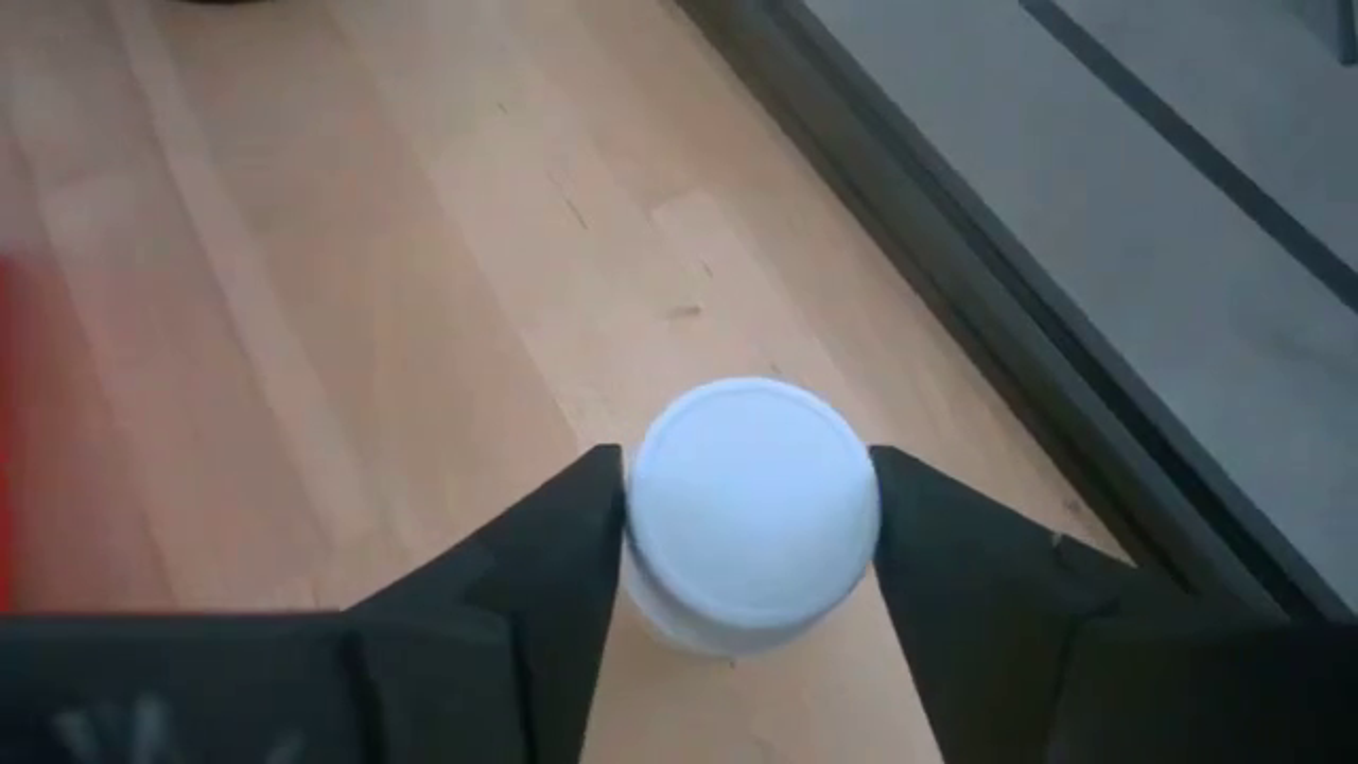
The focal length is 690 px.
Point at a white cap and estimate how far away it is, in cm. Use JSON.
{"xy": [752, 480], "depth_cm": 9.3}
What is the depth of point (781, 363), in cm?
17.7
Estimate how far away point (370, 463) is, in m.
0.162
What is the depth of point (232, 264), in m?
0.180
